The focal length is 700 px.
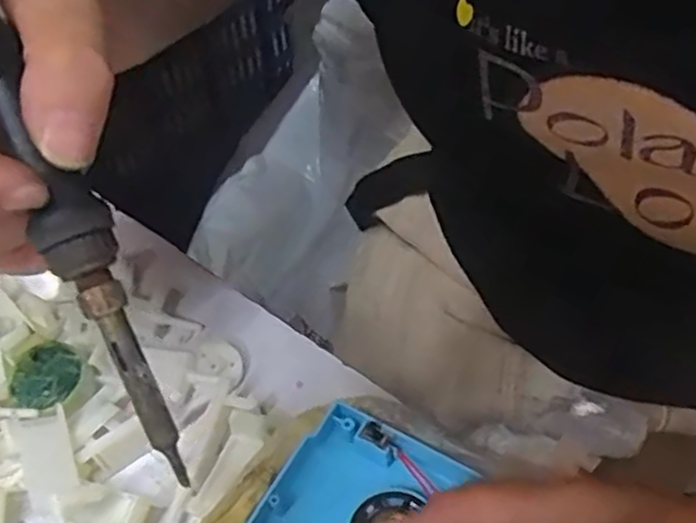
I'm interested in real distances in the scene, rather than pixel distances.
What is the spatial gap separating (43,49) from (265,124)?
0.62 m

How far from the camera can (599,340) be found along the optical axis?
1.448ft

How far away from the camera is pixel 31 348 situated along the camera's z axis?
293 mm

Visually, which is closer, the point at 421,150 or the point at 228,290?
the point at 228,290

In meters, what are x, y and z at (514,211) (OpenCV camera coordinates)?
(0.105, -0.030, 0.455)

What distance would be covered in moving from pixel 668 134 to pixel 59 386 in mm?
235

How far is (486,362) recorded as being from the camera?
0.36m

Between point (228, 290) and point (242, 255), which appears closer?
point (228, 290)

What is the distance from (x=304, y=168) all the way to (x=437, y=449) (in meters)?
0.58

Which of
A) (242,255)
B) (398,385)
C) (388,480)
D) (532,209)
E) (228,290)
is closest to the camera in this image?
(388,480)

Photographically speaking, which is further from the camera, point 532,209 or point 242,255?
point 242,255

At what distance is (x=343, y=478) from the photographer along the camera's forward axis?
23.1cm

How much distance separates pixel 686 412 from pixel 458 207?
18.7 cm

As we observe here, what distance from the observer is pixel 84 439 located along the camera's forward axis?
264 mm

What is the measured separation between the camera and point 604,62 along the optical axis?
18.3 centimetres

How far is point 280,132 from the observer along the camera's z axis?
2.605 ft

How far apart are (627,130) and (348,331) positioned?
0.28 m

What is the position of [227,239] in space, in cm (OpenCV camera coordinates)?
(-12.4, -2.0, 71.5)

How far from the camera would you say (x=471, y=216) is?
0.46 meters

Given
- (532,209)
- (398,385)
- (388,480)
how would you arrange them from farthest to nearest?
(532,209) → (398,385) → (388,480)

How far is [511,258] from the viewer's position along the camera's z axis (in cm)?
45.9

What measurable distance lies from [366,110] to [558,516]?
57.5 centimetres

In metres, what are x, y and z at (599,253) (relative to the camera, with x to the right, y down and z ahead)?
(0.154, -0.003, 0.443)
